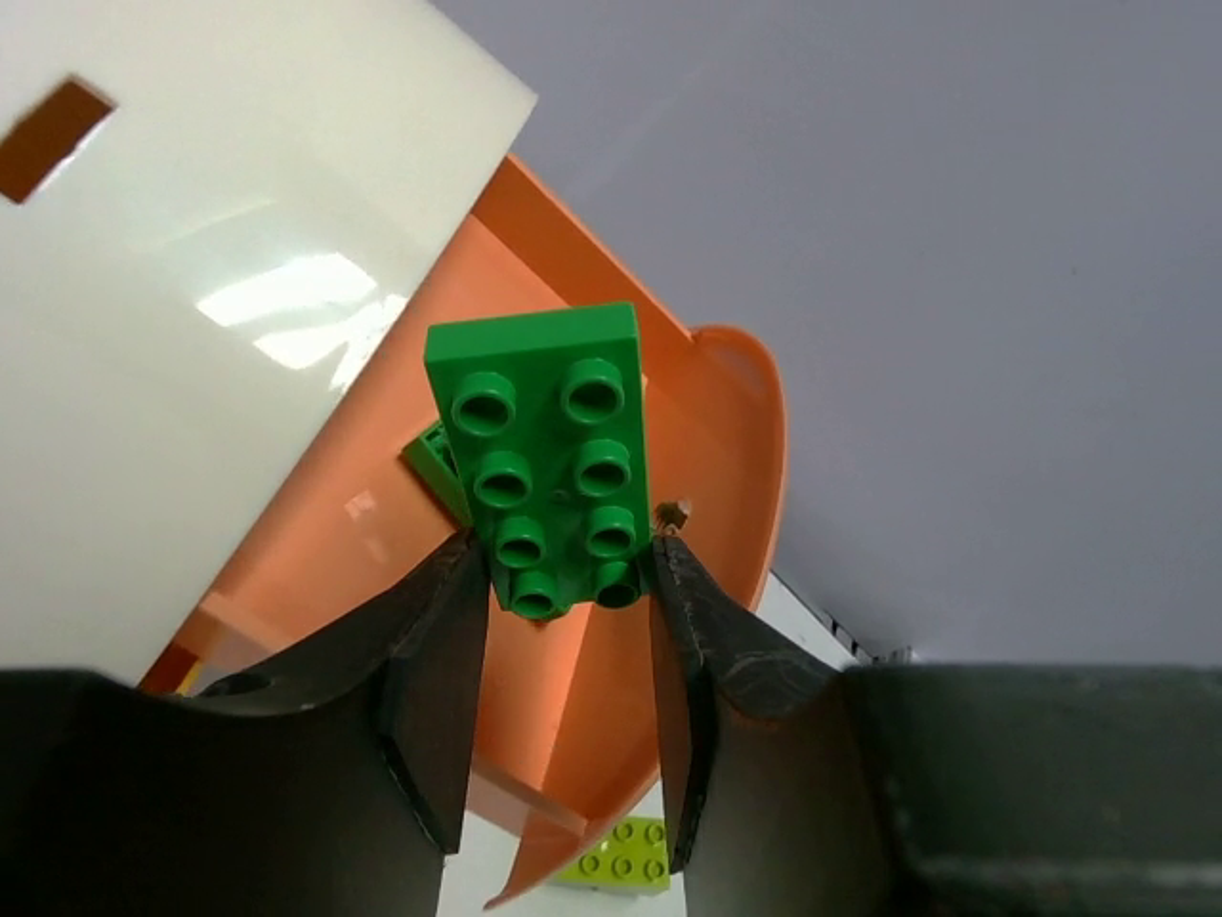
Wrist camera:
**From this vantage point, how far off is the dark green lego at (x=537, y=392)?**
approximately 11.3 cm

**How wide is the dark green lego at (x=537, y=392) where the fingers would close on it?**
approximately 3.1 cm

